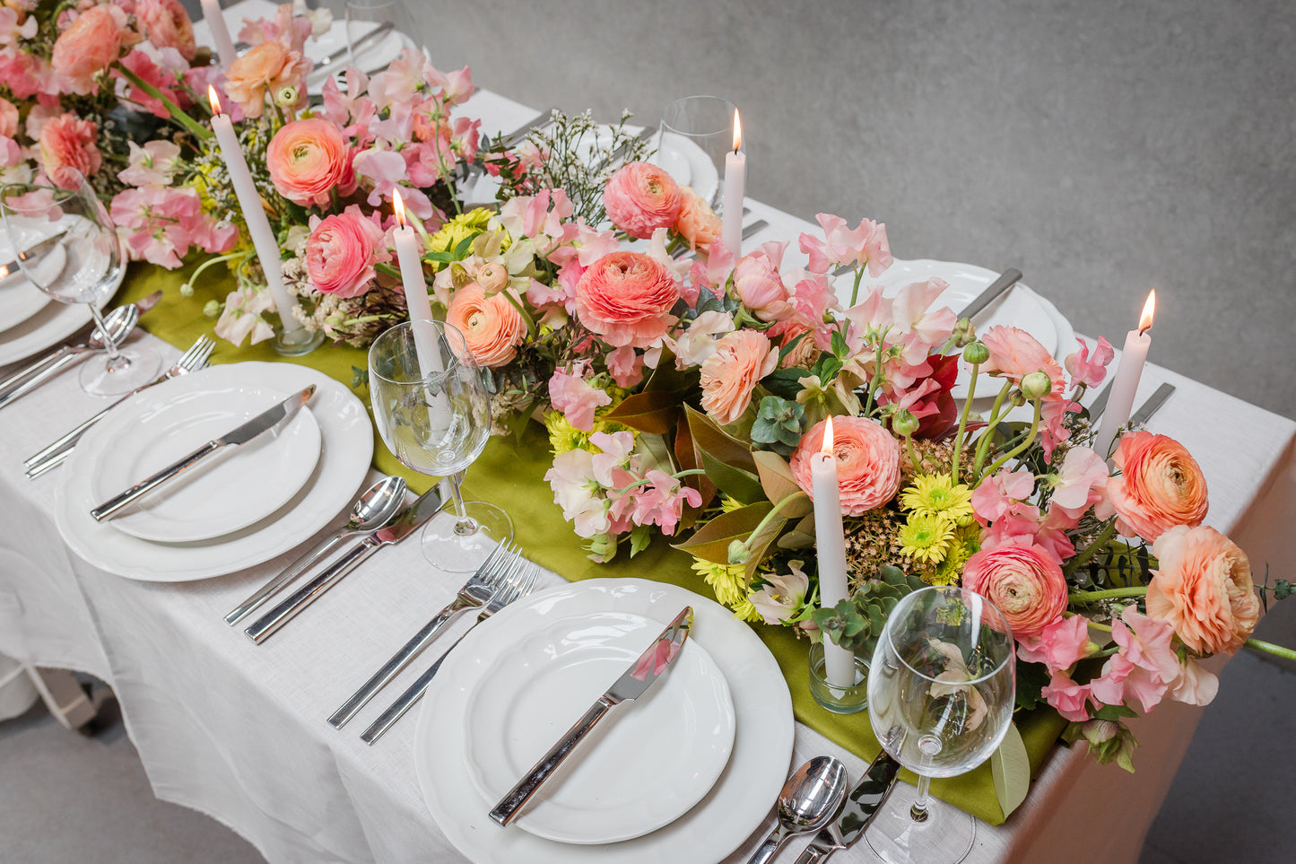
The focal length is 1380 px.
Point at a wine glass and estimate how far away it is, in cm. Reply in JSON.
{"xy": [938, 711], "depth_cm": 80.7}
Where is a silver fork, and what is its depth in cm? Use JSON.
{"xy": [75, 435], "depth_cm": 119.3}
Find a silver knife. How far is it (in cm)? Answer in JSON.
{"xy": [206, 449], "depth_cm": 114.1}
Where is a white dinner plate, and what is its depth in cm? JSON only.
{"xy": [249, 540], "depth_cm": 107.7}
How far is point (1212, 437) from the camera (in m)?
1.14
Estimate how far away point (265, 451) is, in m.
1.15
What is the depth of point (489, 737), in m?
0.93
